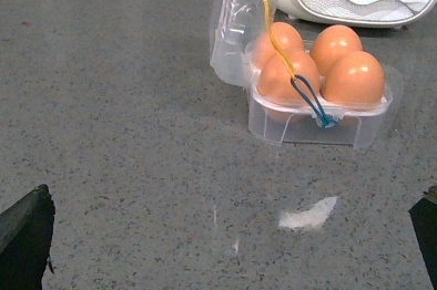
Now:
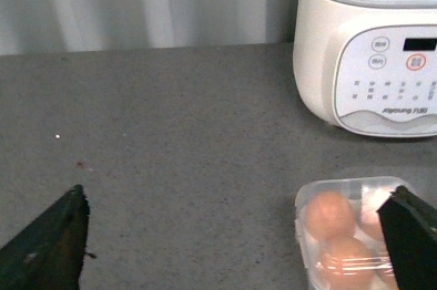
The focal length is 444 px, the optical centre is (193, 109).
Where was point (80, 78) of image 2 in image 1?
out of view
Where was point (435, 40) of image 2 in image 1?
out of view
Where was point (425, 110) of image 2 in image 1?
out of view
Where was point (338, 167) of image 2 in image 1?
hidden
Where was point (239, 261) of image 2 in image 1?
[179, 97]
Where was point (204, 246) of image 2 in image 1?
[145, 85]
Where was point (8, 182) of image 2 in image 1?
out of view
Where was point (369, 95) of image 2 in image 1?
out of view
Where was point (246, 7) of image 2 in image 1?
out of view
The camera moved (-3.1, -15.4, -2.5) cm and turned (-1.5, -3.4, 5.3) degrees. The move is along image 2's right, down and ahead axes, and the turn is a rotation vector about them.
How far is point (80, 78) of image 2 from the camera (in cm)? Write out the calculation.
Match in image 1: out of view, so can't triangulate
Depth ≈ 69.8 cm
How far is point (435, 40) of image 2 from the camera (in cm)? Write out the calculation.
Match in image 1: out of view, so can't triangulate
Depth ≈ 42.6 cm
